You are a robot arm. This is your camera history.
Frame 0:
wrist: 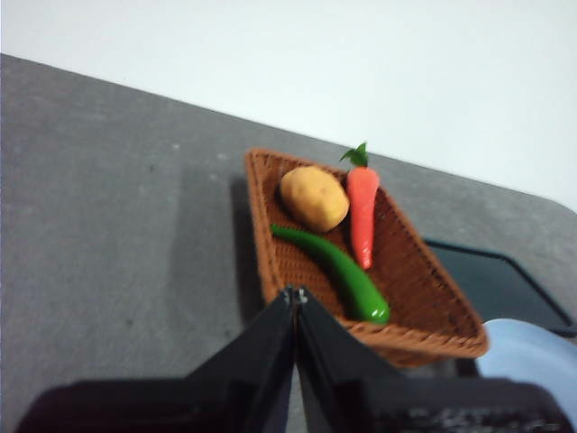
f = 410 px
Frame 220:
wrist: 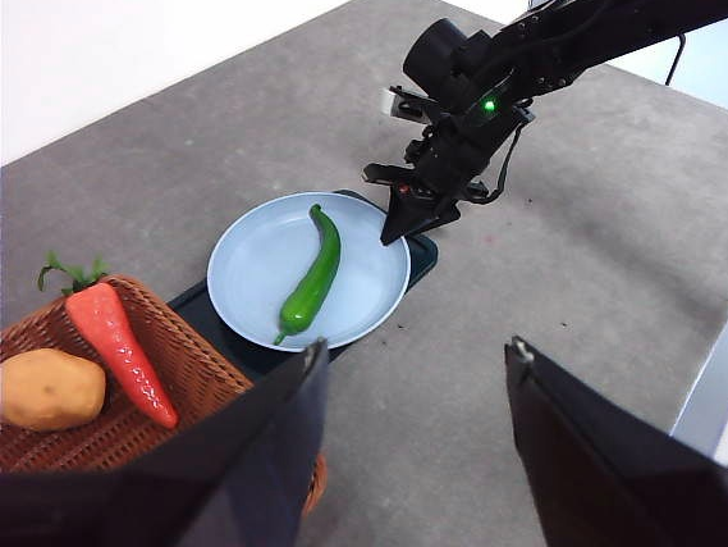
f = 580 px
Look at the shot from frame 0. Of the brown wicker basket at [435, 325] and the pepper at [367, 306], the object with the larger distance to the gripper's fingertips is the brown wicker basket.
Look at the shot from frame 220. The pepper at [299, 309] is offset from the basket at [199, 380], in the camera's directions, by 6.5 cm to the right, 4.8 cm up and 7.7 cm forward.
